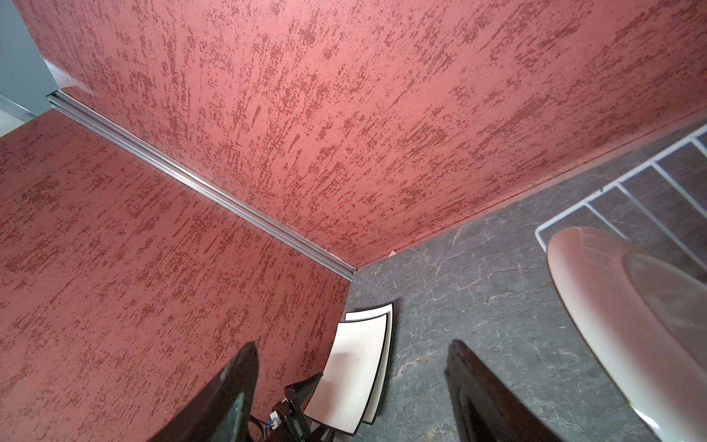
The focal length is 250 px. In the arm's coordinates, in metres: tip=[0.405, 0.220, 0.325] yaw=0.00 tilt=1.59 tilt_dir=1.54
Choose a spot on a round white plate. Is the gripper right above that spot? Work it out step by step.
Round white plate: at (612, 325)
Spot straight below the gripper: below the picture
Offset right in the picture: about 0.065 m
Offset up in the picture: about 0.027 m
Picture right, in the arm's axes = (cos(yaw), sin(yaw)) = (cos(0.00), sin(0.00)) = (1.000, 0.000)
Picture up, in the arm's axes = (-sin(yaw), cos(yaw)) = (0.000, 1.000)
Move = offset right * picture right + offset up * picture up = 0.065 * (1.000, 0.000) + 0.027 * (0.000, 1.000) = (0.065, 0.027) m
New position = tip + move = (0.405, 0.220) + (0.065, 0.027) = (0.470, 0.247) m
Length of the move = sqrt(0.065^2 + 0.027^2) = 0.070 m
Lined up (within 0.02 m)? 0.070 >= 0.02, so no
